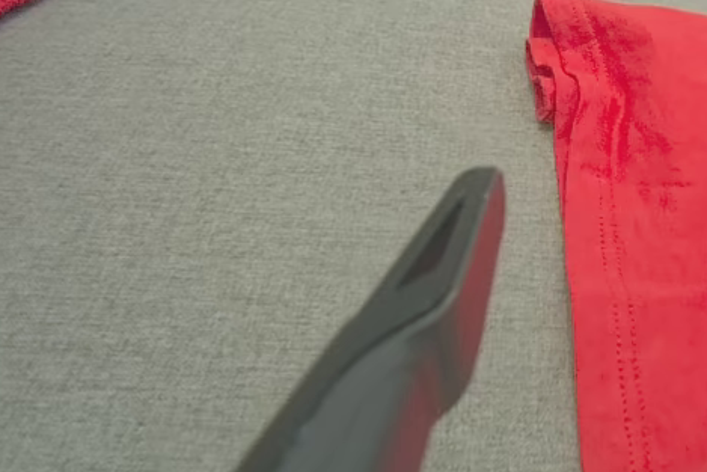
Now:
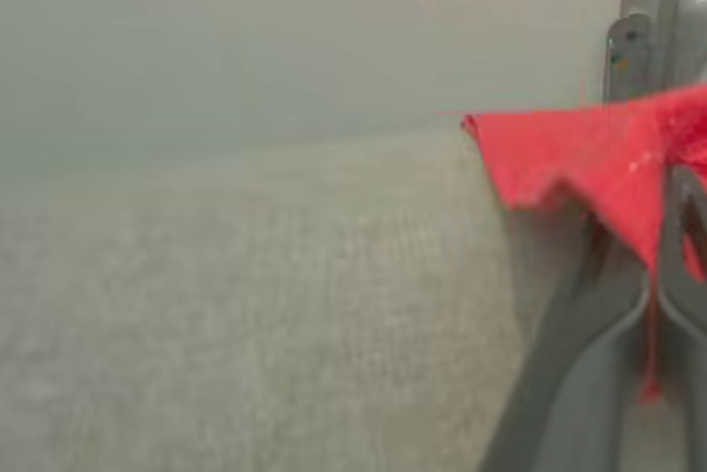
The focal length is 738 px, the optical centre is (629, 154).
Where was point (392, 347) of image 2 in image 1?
out of view
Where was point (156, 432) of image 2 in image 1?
out of view
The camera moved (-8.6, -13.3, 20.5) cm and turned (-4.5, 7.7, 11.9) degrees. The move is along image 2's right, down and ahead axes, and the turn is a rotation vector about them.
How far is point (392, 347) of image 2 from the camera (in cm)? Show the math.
In image 1: out of view, so can't triangulate
Depth by eye ≈ 15.1 cm
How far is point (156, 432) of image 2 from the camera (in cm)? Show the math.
In image 1: out of view, so can't triangulate
Depth by eye ≈ 13.2 cm
